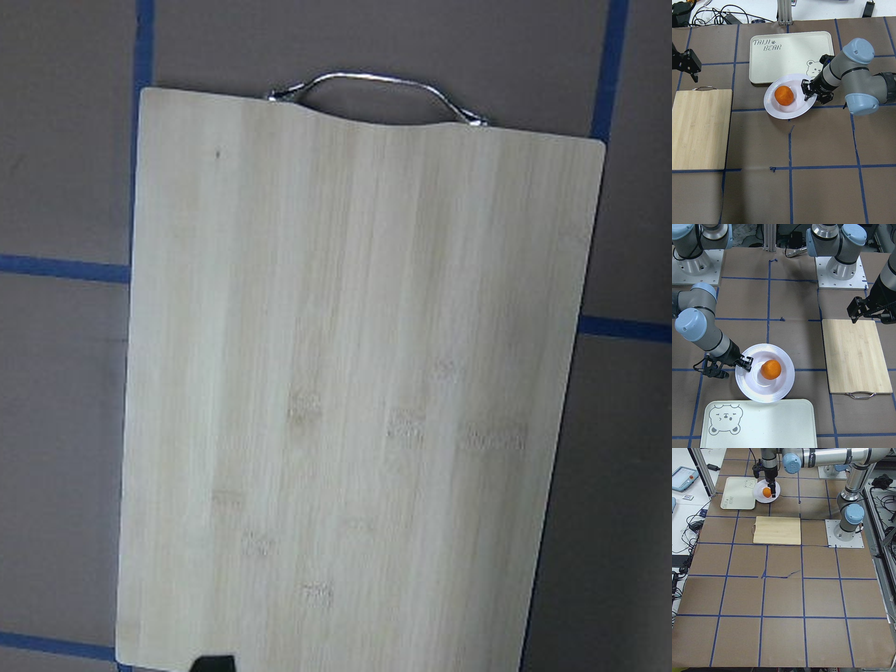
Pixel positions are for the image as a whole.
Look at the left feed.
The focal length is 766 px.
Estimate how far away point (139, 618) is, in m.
0.462
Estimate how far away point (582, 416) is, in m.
0.428
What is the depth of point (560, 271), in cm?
40.4
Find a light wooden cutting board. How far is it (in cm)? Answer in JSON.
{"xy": [350, 397], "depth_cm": 42.5}
